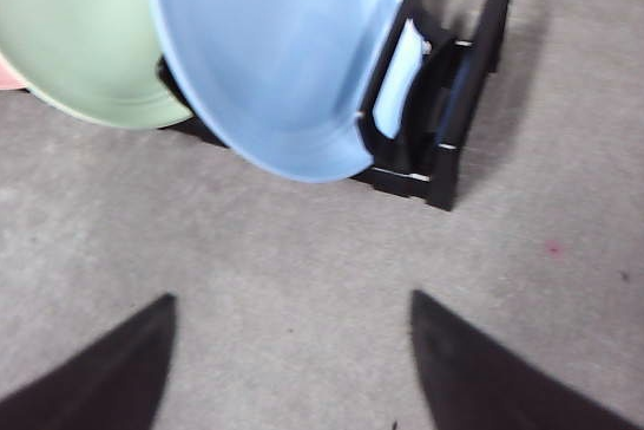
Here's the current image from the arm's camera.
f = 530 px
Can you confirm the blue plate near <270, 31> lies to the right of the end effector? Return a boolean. false
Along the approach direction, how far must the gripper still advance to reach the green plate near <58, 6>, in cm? about 24.3 centimetres
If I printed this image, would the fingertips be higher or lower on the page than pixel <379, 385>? higher
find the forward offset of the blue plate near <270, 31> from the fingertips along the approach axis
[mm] about 199 millimetres
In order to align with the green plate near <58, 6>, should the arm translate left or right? left
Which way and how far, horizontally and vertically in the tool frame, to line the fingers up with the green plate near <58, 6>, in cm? left: 14.3 centimetres; up: 5.3 centimetres
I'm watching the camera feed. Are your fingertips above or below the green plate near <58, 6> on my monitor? below
